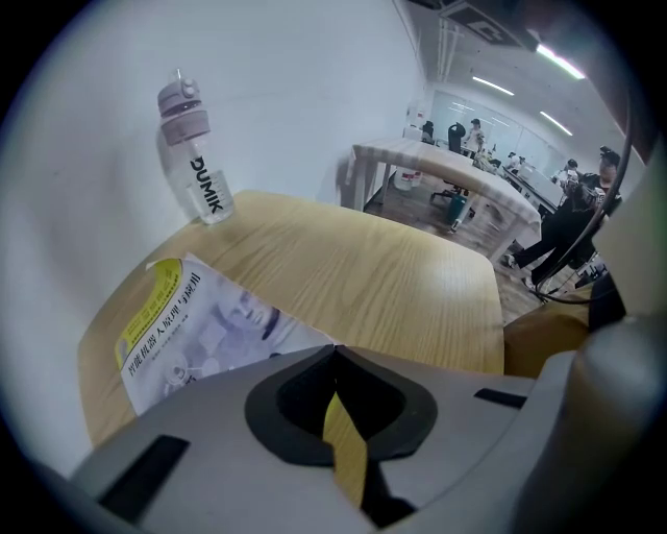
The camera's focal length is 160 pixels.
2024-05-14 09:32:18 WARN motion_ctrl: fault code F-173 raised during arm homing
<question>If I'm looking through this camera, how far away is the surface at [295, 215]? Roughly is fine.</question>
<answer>288 millimetres</answer>
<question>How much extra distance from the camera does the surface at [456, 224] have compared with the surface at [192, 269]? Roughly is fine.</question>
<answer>1258 millimetres</answer>
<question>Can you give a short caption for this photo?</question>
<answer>Gripper over a wooden table in a shared workspace</answer>
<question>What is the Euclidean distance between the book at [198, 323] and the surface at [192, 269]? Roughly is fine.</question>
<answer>93 millimetres</answer>
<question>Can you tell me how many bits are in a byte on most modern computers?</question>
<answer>Eight bits</answer>
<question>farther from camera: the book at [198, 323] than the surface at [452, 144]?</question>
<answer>no</answer>
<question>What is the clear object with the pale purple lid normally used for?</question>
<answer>It is a bottle normally used for carrying and drinking water or other beverages.</answer>
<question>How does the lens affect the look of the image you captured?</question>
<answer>The wide fisheye lens bends straight lines and leaves the corners dark.</answer>
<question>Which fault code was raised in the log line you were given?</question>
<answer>F-173</answer>
